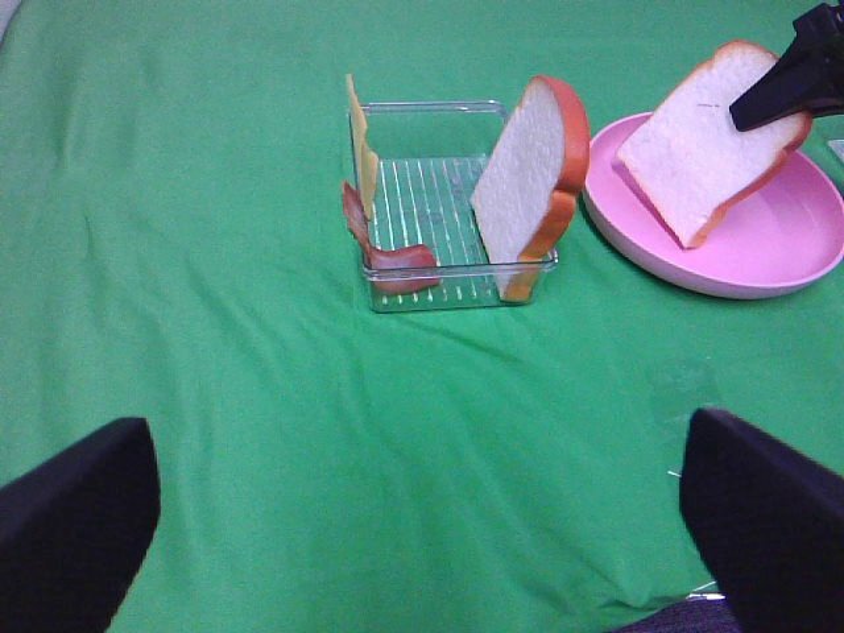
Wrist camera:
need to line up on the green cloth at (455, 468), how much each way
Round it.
I'd say 0.02 meters to the right and 0.17 meters down.
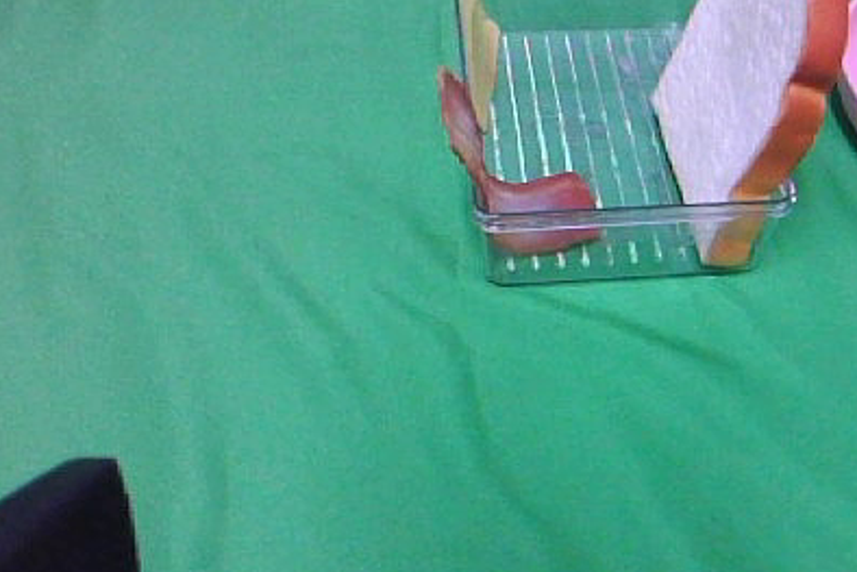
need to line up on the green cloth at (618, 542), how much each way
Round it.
I'd say 0.02 meters to the right and 0.17 meters down.
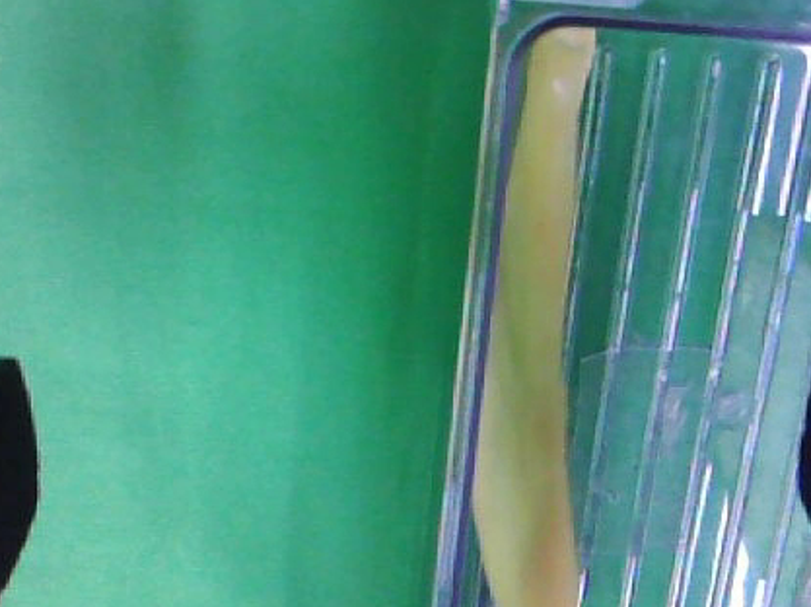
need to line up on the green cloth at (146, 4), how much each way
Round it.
I'd say 0.05 meters to the left and 0.04 meters up.
